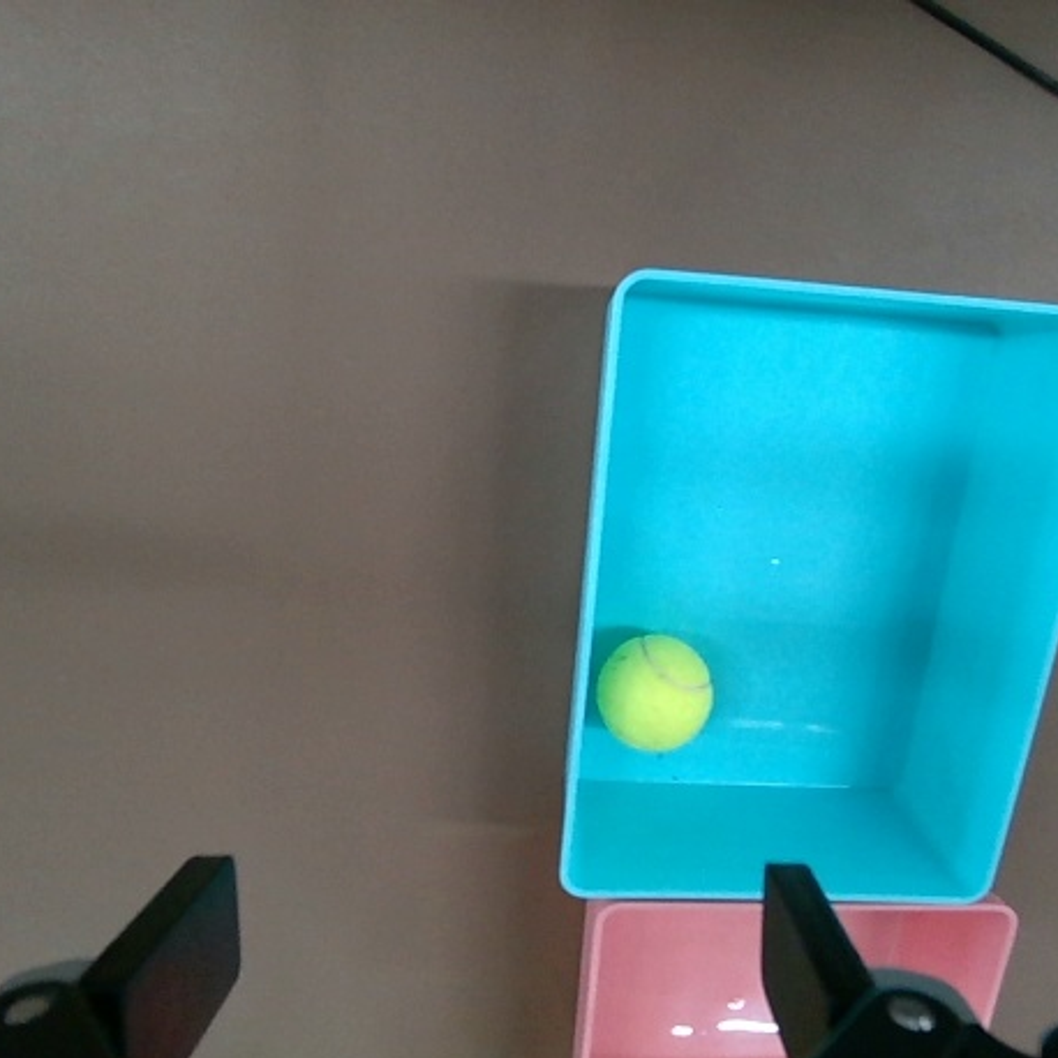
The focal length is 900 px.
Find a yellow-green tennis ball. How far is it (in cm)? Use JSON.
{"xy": [657, 698], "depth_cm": 48.3}
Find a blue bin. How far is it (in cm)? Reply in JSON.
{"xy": [846, 483], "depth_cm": 51.5}
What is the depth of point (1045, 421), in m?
0.458
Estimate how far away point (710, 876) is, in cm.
49.2
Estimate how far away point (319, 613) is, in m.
0.514
